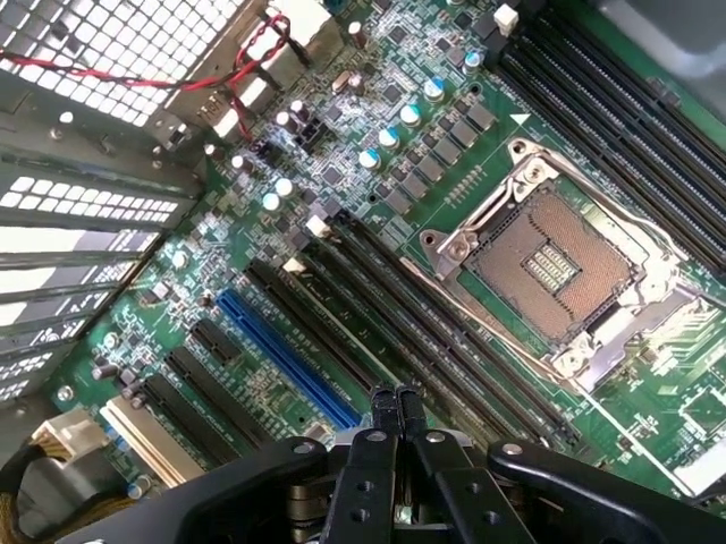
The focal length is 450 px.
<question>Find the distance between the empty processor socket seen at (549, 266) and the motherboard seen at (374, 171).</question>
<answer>about 90 millimeters</answer>
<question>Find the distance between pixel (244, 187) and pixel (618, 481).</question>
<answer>about 189 millimeters</answer>
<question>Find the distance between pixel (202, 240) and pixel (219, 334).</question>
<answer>about 48 millimeters</answer>
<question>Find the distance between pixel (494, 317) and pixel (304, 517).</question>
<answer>about 131 millimeters</answer>
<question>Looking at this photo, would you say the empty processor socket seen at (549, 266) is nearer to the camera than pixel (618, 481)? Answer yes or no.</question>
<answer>no</answer>
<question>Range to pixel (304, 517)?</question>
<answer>about 99 millimeters</answer>
